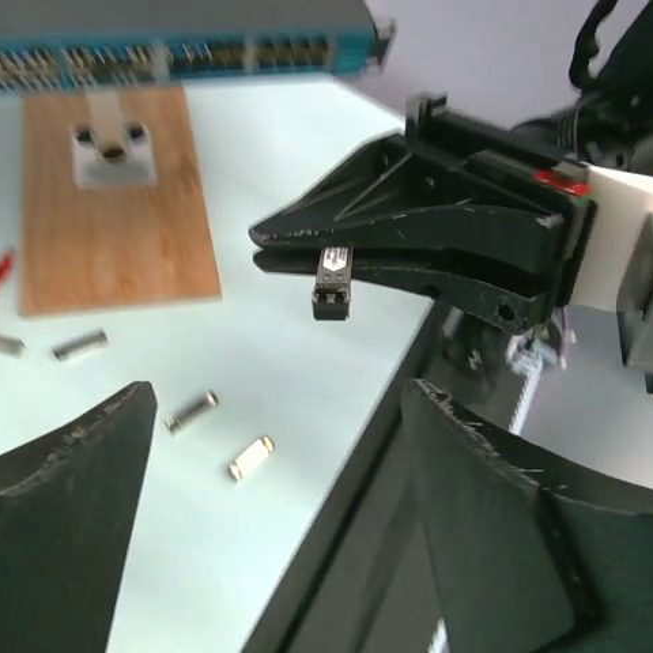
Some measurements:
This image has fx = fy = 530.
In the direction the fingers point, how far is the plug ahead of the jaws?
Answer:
2.5 inches
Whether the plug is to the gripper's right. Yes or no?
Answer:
Yes
